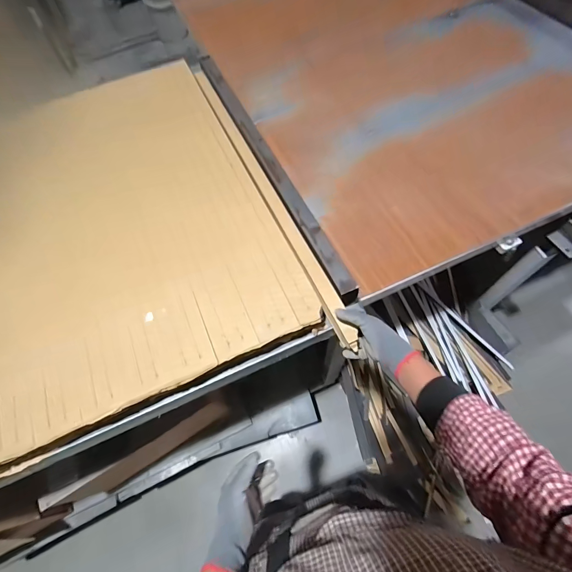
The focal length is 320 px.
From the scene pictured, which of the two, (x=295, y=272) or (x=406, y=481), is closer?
(x=295, y=272)

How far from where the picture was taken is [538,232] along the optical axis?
0.96 metres

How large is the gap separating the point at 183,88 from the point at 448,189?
34.26 inches

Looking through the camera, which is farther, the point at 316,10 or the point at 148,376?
the point at 316,10

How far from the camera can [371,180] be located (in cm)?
87.2

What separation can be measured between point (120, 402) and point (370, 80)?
101.8 cm

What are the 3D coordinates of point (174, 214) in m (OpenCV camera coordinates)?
(-0.276, -0.176, 0.792)

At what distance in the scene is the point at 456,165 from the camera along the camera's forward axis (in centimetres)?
83.7

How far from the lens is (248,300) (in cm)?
65.6

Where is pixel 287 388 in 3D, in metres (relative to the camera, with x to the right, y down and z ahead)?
(0.007, 0.405, 1.271)

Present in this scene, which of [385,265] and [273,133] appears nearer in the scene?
[385,265]

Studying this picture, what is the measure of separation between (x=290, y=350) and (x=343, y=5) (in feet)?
5.74

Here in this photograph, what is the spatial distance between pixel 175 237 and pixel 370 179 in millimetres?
533

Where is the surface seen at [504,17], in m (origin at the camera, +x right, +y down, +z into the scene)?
(0.807, -0.993, 1.183)

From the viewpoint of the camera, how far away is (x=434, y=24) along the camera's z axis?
49.46 inches

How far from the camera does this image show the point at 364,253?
2.532 feet

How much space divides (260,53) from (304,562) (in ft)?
6.97

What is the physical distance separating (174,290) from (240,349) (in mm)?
200

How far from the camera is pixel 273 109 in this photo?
1017 mm

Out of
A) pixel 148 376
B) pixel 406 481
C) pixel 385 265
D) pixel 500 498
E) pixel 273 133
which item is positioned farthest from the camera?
pixel 406 481

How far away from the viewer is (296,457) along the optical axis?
136.0 centimetres

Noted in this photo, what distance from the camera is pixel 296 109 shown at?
101.1 cm

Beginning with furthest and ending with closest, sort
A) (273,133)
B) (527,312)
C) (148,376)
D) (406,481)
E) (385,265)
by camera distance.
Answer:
1. (527,312)
2. (406,481)
3. (273,133)
4. (385,265)
5. (148,376)
